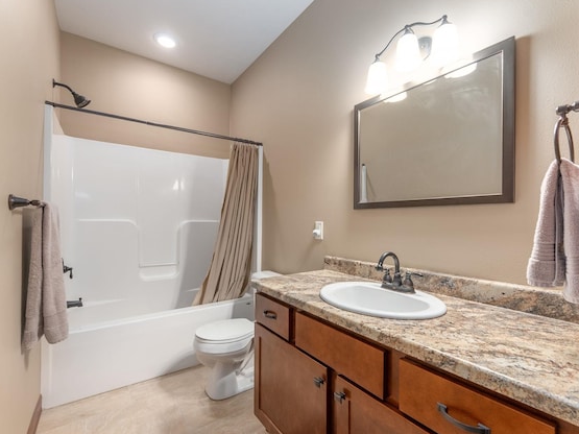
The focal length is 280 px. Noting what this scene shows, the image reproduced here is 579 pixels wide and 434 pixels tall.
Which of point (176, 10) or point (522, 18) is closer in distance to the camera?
point (522, 18)

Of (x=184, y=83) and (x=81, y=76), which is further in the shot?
(x=184, y=83)

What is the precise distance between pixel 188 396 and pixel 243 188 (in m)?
1.59

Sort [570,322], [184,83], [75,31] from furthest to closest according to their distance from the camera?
[184,83], [75,31], [570,322]

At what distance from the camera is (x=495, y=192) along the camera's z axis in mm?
1062

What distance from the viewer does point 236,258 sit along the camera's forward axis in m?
2.50

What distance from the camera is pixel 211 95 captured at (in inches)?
127

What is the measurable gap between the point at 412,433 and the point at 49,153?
2.31 meters

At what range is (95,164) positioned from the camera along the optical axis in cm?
253

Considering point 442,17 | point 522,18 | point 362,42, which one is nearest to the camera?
point 522,18

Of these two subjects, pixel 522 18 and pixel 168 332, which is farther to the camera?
pixel 168 332

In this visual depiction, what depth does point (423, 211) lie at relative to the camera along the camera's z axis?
1.31 metres

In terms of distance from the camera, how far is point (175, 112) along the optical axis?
305 centimetres

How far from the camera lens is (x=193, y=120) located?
316 cm

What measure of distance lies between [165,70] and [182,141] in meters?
0.73

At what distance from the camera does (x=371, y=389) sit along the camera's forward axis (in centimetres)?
84

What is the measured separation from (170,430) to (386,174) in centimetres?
180

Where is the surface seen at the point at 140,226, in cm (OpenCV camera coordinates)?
(-143, 9, 273)

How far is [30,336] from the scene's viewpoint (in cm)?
131

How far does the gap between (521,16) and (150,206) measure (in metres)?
2.91

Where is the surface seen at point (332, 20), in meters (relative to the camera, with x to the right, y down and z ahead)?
(0.28, -1.30, 1.84)

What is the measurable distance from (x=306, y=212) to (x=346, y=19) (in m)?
1.26

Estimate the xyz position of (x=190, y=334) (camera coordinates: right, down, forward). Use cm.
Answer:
(-75, 89, 216)
